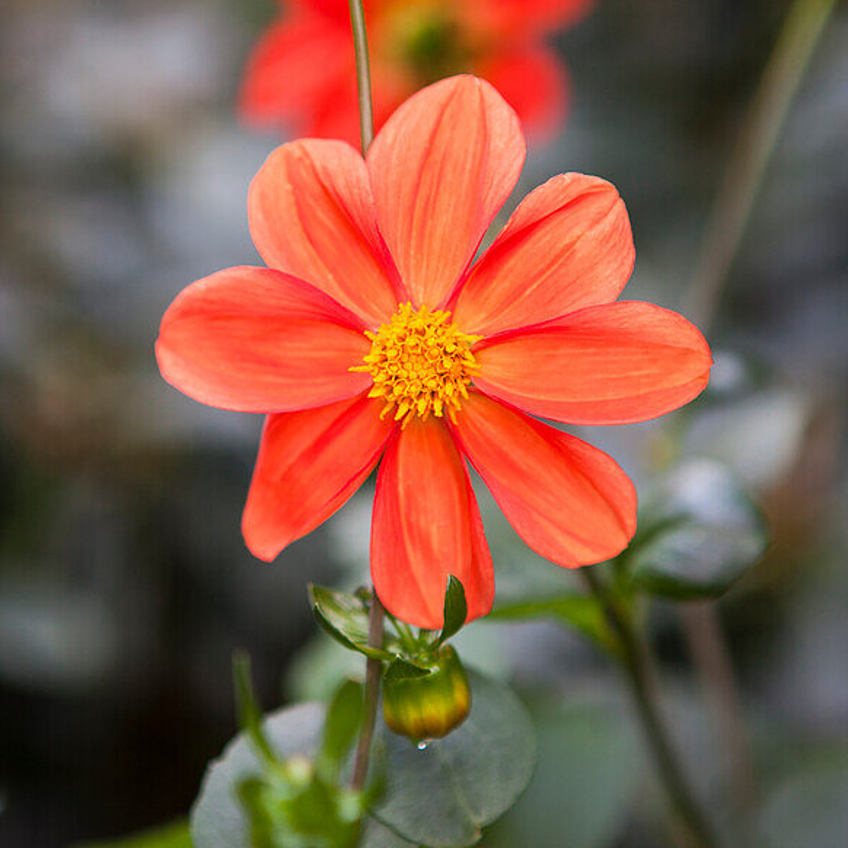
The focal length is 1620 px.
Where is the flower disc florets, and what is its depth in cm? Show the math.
Pixel: (420, 363)
Edge pixels: (404, 302), (434, 415)
Apparent size = √((434 - 404)² + (415 - 302)²) = 117 px
True size ≈ 1.7 cm
Depth = focal length × true size / apparent size = 1620 × 1.7 / 117 = 23.5 cm
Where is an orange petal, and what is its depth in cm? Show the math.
Pixel: (598, 364)
Edge pixels: (480, 373), (710, 359)
Apparent size = √((710 - 480)² + (373 - 359)²) = 230 px
True size ≈ 3.2 cm
Depth = focal length × true size / apparent size = 1620 × 3.2 / 230 = 22.5 cm
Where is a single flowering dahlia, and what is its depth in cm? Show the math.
Pixel: (432, 350)
Edge pixels: (254, 182), (628, 538)
Apparent size = √((628 - 254)² + (538 - 182)²) = 516 px
True size ≈ 7.2 cm
Depth = focal length × true size / apparent size = 1620 × 7.2 / 516 = 22.6 cm
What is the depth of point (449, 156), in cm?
22.5
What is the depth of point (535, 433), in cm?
23.2
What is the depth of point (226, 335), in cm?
21.9
